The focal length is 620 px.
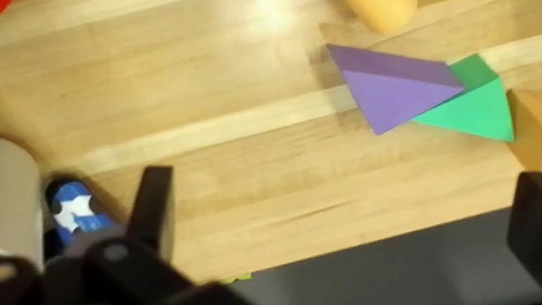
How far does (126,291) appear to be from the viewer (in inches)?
4.01

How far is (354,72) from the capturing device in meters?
0.439

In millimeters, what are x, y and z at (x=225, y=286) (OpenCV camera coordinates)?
(-7, 21, 97)

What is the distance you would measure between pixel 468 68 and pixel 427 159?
10.4cm

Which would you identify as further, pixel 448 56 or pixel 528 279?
pixel 528 279

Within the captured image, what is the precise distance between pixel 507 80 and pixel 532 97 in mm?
25

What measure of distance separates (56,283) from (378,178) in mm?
474

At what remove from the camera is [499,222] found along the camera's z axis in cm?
210.5

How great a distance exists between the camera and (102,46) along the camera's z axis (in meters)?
0.416

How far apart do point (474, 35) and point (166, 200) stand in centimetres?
40.7

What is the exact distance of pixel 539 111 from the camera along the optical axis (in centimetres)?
50.8

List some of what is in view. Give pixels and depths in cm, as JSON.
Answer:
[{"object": "green triangle block", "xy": [475, 103], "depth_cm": 48.0}, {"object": "orange triangle block", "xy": [539, 125], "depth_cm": 49.4}, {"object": "purple triangle block", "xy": [399, 83], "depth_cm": 45.4}]

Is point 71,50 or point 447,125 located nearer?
point 71,50

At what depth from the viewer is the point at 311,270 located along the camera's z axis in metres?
2.066

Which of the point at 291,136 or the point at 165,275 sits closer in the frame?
the point at 165,275

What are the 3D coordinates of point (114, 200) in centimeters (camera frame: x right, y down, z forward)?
(-13.0, 3.9, 50.7)

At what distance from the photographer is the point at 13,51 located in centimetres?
40.2

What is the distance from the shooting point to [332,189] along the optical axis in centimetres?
56.0
